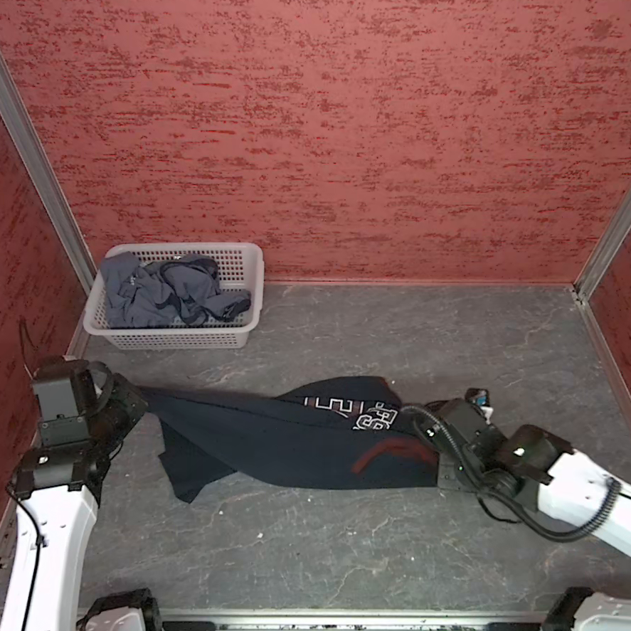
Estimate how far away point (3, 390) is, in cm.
91.7
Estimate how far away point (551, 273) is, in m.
1.266
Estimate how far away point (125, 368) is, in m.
1.086
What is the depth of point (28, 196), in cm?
101.2
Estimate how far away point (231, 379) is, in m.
1.069
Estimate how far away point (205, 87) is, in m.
0.902
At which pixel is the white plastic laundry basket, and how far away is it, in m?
(240, 266), 1.204 m
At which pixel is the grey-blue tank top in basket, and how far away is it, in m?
(136, 290), 1.108 m
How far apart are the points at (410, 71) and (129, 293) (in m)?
0.704
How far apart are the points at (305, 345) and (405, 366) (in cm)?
22.2
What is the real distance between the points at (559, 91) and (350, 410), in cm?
68.9
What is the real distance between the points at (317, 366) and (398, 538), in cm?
38.3
